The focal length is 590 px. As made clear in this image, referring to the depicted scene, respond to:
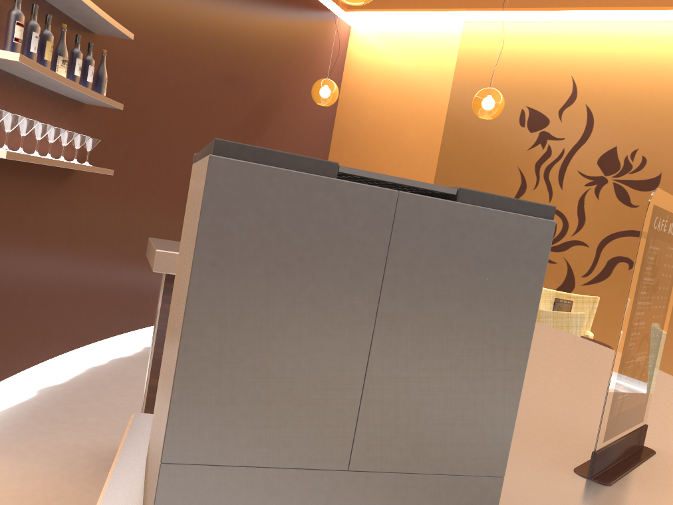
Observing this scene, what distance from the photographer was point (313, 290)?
0.41m

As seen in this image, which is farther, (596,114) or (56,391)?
(596,114)

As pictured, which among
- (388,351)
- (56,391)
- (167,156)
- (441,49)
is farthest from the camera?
(441,49)

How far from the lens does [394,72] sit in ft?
24.4

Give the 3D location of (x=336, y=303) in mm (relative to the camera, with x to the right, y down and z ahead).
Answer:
(0, 36, 419)

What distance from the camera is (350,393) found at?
0.43 meters

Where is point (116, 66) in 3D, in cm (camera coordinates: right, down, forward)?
(-152, -129, 407)

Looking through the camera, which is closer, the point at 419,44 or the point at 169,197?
the point at 169,197

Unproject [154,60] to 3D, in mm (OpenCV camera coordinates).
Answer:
(-1405, -1484, 4550)

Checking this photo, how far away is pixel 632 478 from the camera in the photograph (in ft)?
2.80

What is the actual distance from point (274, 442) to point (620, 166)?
260 inches

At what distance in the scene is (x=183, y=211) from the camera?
17.7 ft

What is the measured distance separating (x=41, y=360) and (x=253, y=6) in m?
3.88

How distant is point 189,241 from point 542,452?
0.68 m

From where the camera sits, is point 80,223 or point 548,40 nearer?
point 80,223

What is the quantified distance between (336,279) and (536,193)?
6.59 m

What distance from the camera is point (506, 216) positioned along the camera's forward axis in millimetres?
449

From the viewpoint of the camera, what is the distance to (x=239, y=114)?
235 inches

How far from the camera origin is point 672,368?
5932 millimetres

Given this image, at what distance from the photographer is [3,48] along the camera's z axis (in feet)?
8.71

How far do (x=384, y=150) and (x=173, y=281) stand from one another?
5192 mm

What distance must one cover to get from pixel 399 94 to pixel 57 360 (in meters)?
5.04

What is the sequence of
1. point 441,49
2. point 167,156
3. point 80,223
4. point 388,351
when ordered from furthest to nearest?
point 441,49
point 167,156
point 80,223
point 388,351
